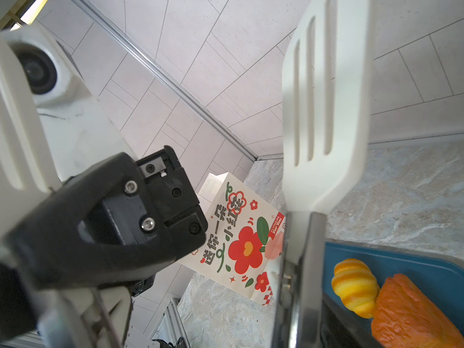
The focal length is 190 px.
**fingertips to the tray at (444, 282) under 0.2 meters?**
No.

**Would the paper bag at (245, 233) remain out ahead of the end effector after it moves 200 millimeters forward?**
Yes.

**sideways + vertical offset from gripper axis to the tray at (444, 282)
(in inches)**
To line the gripper up with the tray at (444, 282) in its own frame, it should move 13.2 inches right and 6.0 inches down.

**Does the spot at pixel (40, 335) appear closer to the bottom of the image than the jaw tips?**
Yes.

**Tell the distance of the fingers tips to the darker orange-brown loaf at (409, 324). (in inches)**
The gap is 12.9 inches.

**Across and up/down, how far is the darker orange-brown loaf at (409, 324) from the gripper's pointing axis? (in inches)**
The gripper should go 10.2 inches right and 7.0 inches down.

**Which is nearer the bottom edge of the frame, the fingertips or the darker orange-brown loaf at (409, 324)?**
The darker orange-brown loaf at (409, 324) is nearer the bottom of the frame than the fingertips.

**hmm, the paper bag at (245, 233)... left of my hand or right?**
Right.

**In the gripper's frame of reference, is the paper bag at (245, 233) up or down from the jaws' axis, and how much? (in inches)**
In the gripper's frame, the vertical correction needed to align with the paper bag at (245, 233) is 8.2 inches down.

